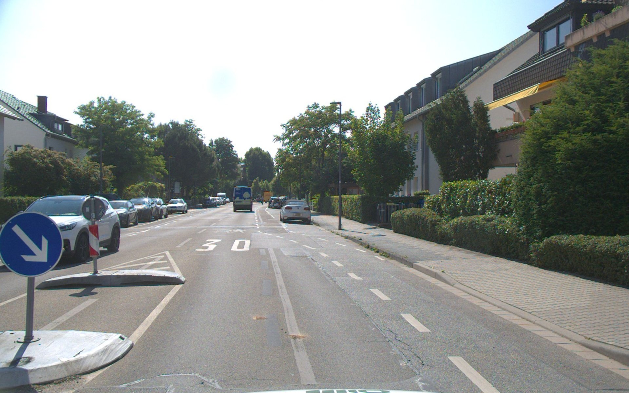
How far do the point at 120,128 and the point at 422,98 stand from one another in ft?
92.8

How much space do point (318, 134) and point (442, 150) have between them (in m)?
28.8

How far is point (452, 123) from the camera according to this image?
23099 mm

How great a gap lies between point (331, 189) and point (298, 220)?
15.9 meters

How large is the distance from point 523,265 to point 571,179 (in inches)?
82.7

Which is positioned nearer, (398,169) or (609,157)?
(609,157)

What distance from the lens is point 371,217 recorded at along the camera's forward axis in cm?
3019

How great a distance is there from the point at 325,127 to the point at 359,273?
1606 inches

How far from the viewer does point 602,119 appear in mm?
10713

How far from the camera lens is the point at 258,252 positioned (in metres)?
15.6

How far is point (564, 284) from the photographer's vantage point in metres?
9.31

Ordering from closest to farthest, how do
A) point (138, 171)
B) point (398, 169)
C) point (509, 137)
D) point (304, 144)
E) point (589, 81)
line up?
point (589, 81), point (509, 137), point (398, 169), point (138, 171), point (304, 144)

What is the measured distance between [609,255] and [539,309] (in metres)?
2.22

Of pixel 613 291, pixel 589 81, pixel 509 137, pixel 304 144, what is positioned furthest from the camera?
pixel 304 144

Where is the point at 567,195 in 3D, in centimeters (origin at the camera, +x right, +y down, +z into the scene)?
(506, 4, 1079)

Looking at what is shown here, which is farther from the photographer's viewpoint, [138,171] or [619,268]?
[138,171]

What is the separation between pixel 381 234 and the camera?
23.0 metres

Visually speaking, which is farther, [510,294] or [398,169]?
[398,169]

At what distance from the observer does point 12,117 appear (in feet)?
145

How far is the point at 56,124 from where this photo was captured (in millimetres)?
47937

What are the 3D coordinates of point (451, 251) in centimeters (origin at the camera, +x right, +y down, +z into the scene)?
(376, 158, 1510)

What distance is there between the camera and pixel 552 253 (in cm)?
1072

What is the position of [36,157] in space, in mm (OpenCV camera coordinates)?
(-20261, -2439, 37817)
